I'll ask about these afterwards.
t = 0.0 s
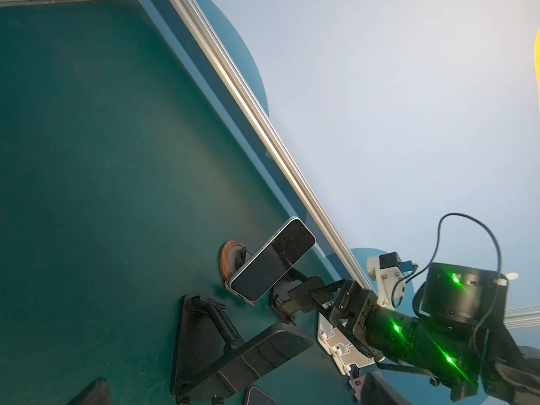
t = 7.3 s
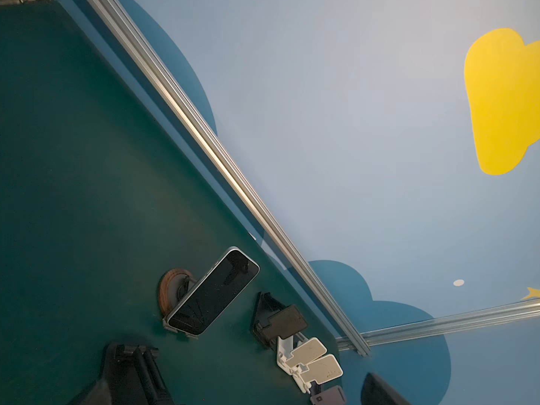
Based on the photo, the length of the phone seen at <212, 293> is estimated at 14.7 cm.
